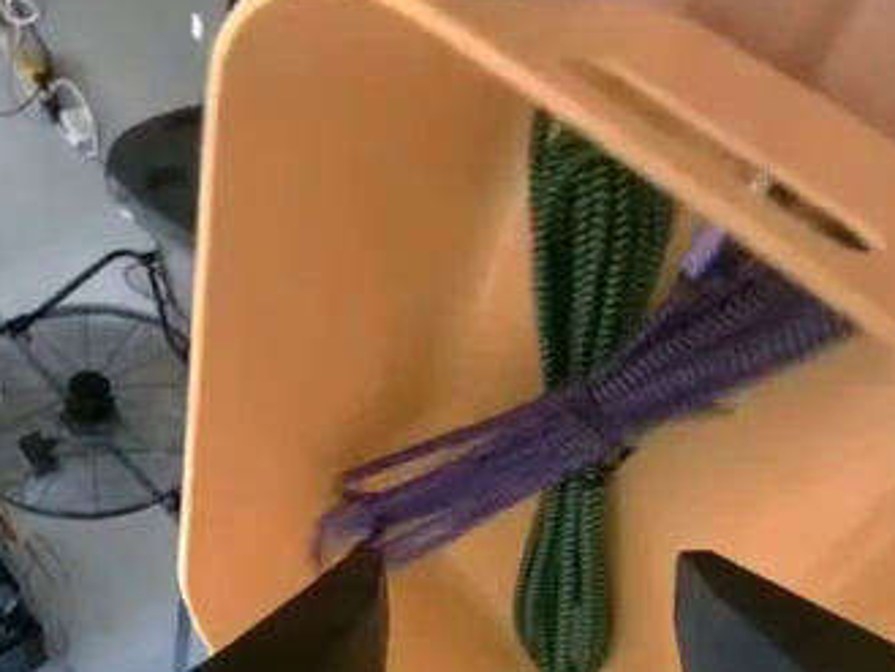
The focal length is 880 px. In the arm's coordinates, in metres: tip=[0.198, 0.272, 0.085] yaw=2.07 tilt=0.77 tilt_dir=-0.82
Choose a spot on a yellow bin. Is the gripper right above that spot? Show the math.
Yellow bin: pixel (882, 477)
Where the gripper would land: (861, 352)
Error right in the image ~ 0.010 m
Error up in the image ~ -0.025 m
Image right, in the arm's axes = (cos(yaw), sin(yaw)) = (cos(2.07), sin(2.07)) = (-0.479, 0.878)
Image up, in the arm's axes = (-sin(yaw), cos(yaw)) = (-0.878, -0.479)
Move = error right * image right + error up * image up = 0.010 * (-0.479, 0.878) + (-0.025) * (-0.878, -0.479) = (0.017, 0.021) m
Target = tip + move = (0.198, 0.272) + (0.017, 0.021) = (0.215, 0.293) m
Length of the move = sqrt(0.017**2 + 0.021**2) = 0.027 m
Lined up (within 0.02 m)? 0.027 >= 0.02, so no
